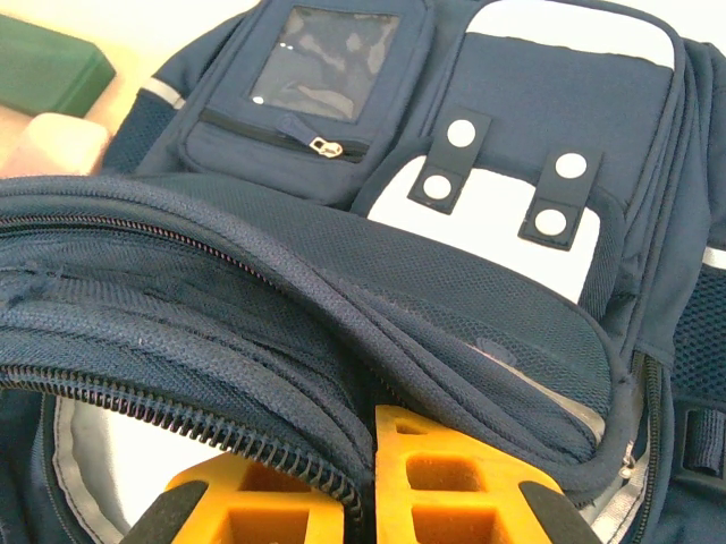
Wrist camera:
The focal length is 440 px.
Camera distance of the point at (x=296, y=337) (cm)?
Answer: 7.6
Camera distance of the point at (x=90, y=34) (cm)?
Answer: 40.0
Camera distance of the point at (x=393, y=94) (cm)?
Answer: 23.8
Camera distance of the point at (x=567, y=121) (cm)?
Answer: 21.4
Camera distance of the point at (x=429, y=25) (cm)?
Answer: 25.2
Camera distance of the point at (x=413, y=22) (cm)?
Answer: 25.7
